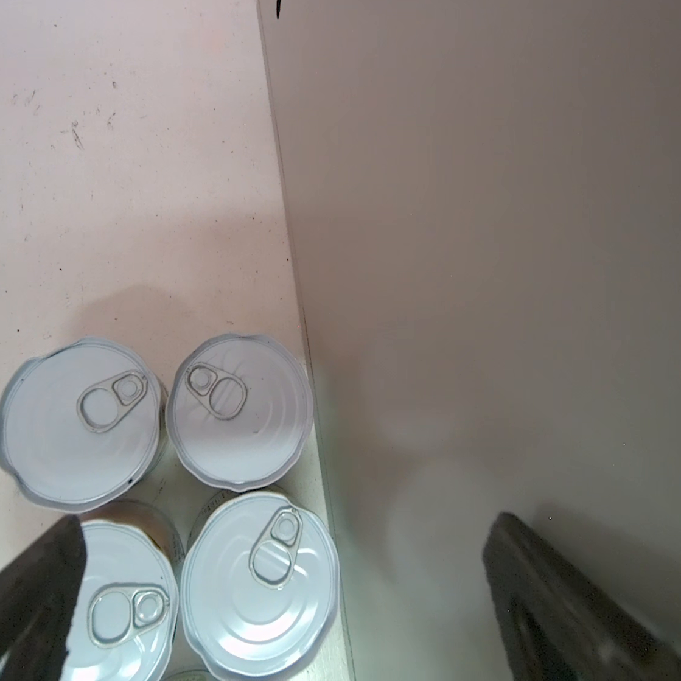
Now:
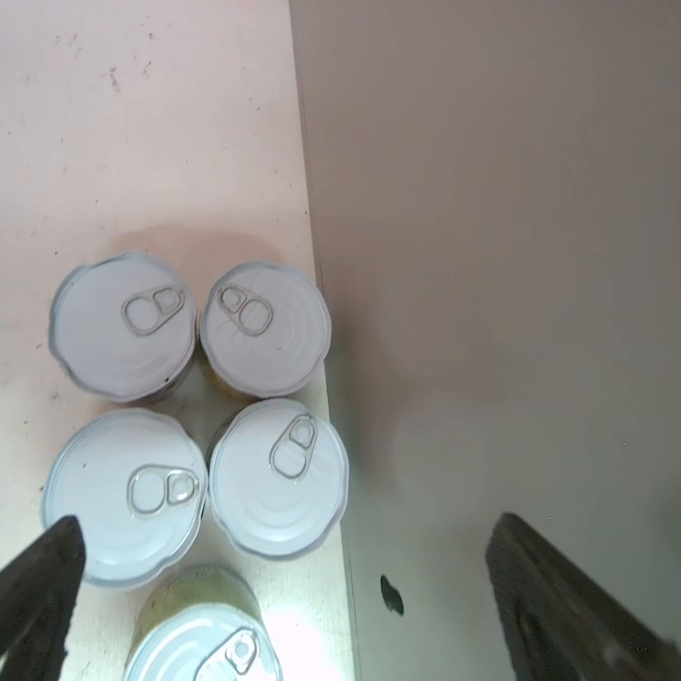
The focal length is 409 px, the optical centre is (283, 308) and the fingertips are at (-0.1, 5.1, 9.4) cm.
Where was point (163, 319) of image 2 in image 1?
[124, 411]
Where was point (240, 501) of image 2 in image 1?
[216, 616]
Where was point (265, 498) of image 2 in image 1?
[245, 610]
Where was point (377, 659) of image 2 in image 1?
out of view
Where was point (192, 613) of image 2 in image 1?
out of view
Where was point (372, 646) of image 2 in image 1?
out of view
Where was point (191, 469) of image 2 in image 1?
[160, 584]
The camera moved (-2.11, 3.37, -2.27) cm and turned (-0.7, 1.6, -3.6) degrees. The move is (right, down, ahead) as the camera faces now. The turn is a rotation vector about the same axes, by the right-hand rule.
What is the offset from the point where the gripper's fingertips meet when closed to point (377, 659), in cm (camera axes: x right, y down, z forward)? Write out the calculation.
In image 1: out of view, so can't triangulate
Estimated depth ≈ 22.2 cm
Right of the camera ≈ 5.1 cm
Down from the camera ≈ 17.8 cm
Offset = (right, down, depth) − fingertips = (5.1, 17.8, 22.2) − (-0.1, 5.1, 9.4) = (5.2, 12.7, 12.8) cm
Between the fingers? no
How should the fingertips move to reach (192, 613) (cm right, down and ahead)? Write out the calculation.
In image 1: out of view, so can't triangulate
Estimated depth ≈ 19.1 cm
Right of the camera ≈ -4.3 cm
Down from the camera ≈ 13.3 cm
Offset = (right, down, depth) − fingertips = (-4.3, 13.3, 19.1) − (-0.1, 5.1, 9.4) = (-4.2, 8.2, 9.7) cm
Between the fingers? no
